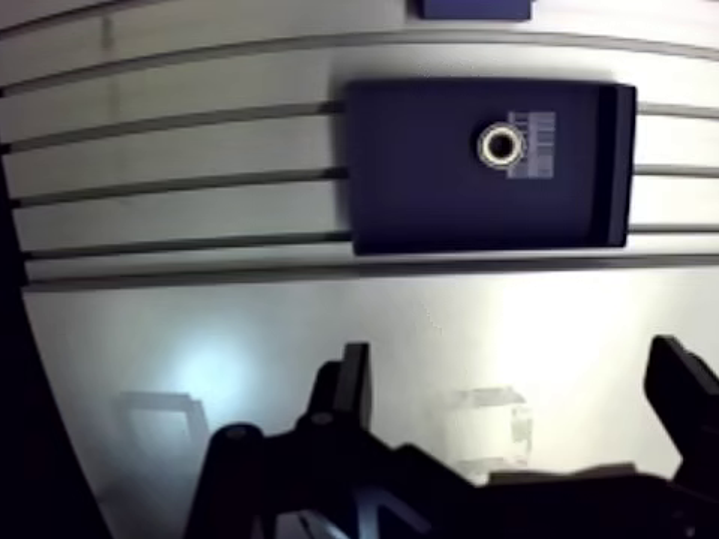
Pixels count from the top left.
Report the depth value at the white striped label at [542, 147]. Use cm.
Somewhere near 41.6 cm.

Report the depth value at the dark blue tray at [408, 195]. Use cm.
Somewhere near 42.8 cm.

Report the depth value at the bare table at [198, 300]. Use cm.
Somewhere near 44.7 cm.

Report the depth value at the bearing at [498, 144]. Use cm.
Somewhere near 41.1 cm.

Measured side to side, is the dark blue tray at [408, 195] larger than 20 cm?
no

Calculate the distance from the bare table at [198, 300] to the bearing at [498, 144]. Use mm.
266 mm

